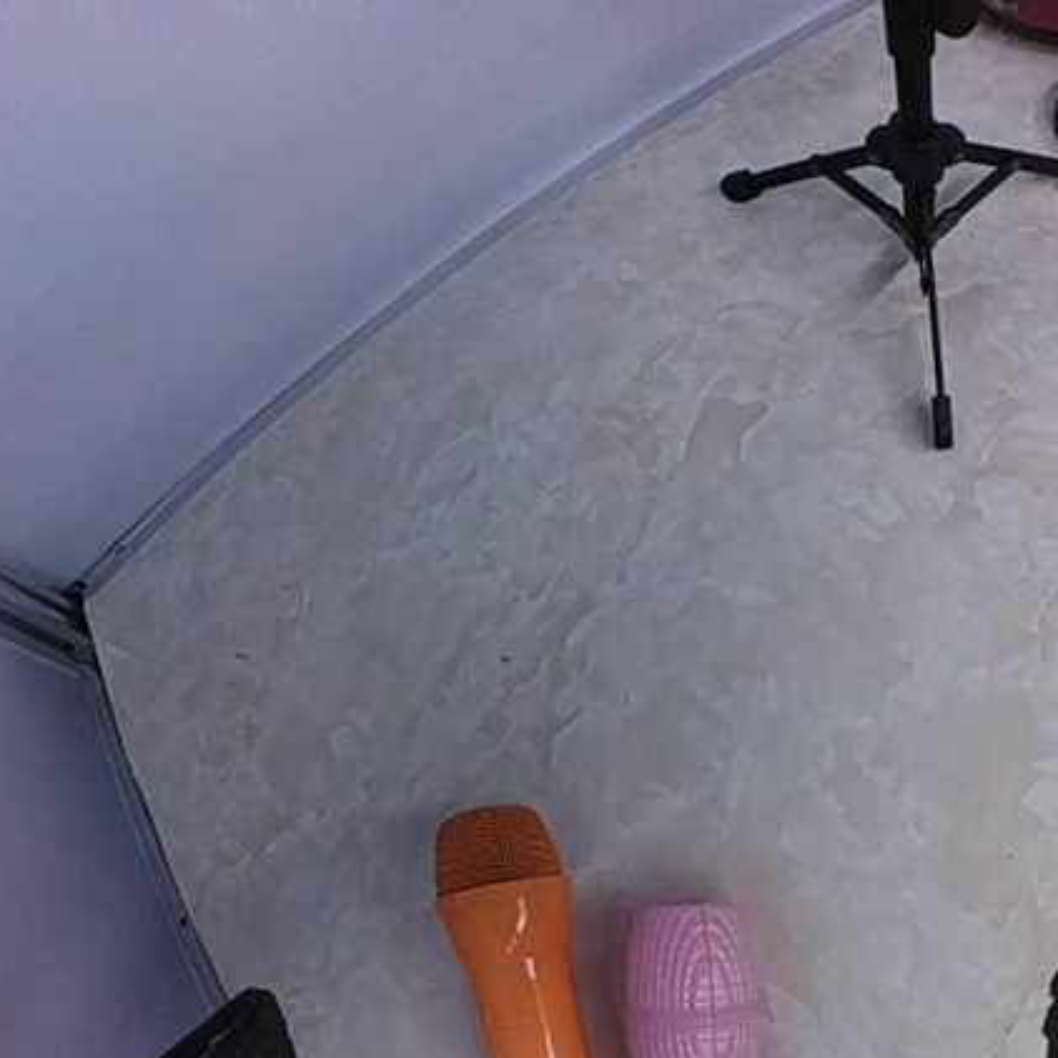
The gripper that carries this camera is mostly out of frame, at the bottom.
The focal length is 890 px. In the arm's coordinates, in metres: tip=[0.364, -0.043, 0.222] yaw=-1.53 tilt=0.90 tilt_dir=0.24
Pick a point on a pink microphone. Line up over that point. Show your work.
Pink microphone: pixel (693, 1016)
Where the gripper would land: (827, 990)
Error right in the picture ≈ -0.038 m
Error up in the picture ≈ -0.005 m
Picture right, in the arm's axes = (cos(yaw), sin(yaw)) = (cos(-1.53), sin(-1.53)) = (0.041, -0.999)
Picture up, in the arm's axes = (-sin(yaw), cos(yaw)) = (0.999, 0.041)
Move = error right * picture right + error up * picture up = -0.038 * (0.041, -0.999) + (-0.005) * (0.999, 0.041) = (-0.007, 0.038) m
Goal = tip + move = (0.364, -0.043) + (-0.007, 0.038) = (0.357, -0.005) m
Distance to move = sqrt((-0.007)^2 + 0.038^2) = 0.039 m
Lined up to begin with (within 0.02 m)? 0.039 >= 0.02, so no
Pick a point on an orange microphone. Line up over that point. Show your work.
Orange microphone: pixel (497, 866)
Where the gripper would land: (827, 990)
Error right in the picture ≈ -0.101 m
Error up in the picture ≈ 0.045 m
Picture right, in the arm's axes = (cos(yaw), sin(yaw)) = (cos(-1.53), sin(-1.53)) = (0.041, -0.999)
Picture up, in the arm's axes = (-sin(yaw), cos(yaw)) = (0.999, 0.041)
Move = error right * picture right + error up * picture up = -0.101 * (0.041, -0.999) + 0.045 * (0.999, 0.041) = (0.041, 0.103) m
Goal = tip + move = (0.364, -0.043) + (0.041, 0.103) = (0.405, 0.060) m
Distance to move = sqrt(0.041^2 + 0.103^2) = 0.111 m
Lined up to begin with (within 0.02 m)? 0.111 >= 0.02, so no
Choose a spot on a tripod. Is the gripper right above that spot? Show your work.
Tripod: pixel (916, 149)
Where the gripper would land: (827, 990)
Error right in the picture ≈ 0.077 m
Error up in the picture ≈ 0.301 m
Picture right, in the arm's axes = (cos(yaw), sin(yaw)) = (cos(-1.53), sin(-1.53)) = (0.041, -0.999)
Picture up, in the arm's axes = (-sin(yaw), cos(yaw)) = (0.999, 0.041)
Move = error right * picture right + error up * picture up = 0.077 * (0.041, -0.999) + 0.301 * (0.999, 0.041) = (0.304, -0.065) m
Goal = tip + move = (0.364, -0.043) + (0.304, -0.065) = (0.668, -0.108) m
Distance to move = sqrt(0.304^2 + (-0.065)^2) = 0.311 m
Lined up (within 0.02 m)? 0.311 >= 0.02, so no
